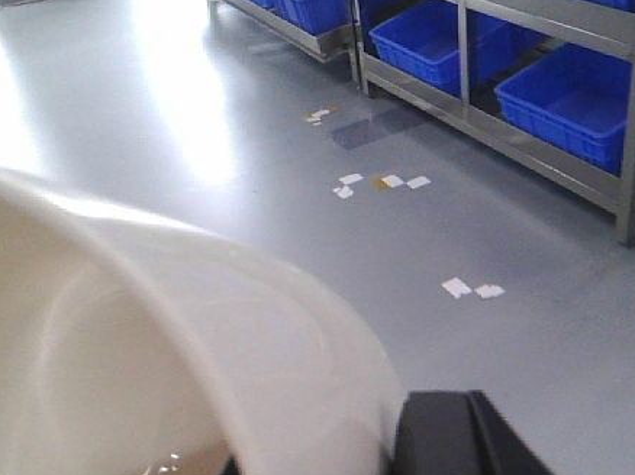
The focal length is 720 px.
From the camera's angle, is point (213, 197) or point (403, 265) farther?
point (213, 197)

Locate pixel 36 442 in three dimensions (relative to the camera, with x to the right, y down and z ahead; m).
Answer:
(-0.062, 0.046, 0.164)

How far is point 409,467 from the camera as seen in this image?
9.8 cm

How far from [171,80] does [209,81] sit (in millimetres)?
186

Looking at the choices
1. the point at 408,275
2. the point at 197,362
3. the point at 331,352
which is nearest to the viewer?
the point at 197,362

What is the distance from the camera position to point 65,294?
163 mm

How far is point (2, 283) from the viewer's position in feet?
0.51

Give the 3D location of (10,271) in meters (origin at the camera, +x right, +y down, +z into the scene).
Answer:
(-0.063, 0.007, 0.153)

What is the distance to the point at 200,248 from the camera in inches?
4.37

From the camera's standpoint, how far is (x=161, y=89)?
9.992 ft

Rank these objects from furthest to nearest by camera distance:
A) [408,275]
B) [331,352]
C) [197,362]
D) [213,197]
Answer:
[213,197], [408,275], [331,352], [197,362]

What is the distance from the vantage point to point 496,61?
2.13 m

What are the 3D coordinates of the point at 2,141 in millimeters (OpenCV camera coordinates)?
(-1192, -366, 2835)

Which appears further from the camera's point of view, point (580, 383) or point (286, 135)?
point (286, 135)

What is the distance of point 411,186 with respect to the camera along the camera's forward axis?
2122 millimetres

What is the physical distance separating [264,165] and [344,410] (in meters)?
2.29

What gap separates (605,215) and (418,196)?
51.9 centimetres

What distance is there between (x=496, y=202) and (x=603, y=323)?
0.55 metres

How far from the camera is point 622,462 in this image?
123.1 centimetres

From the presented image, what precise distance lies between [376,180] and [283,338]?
82.27 inches

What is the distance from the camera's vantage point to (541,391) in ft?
4.58

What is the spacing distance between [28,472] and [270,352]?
0.311ft

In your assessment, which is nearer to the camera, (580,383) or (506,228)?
(580,383)
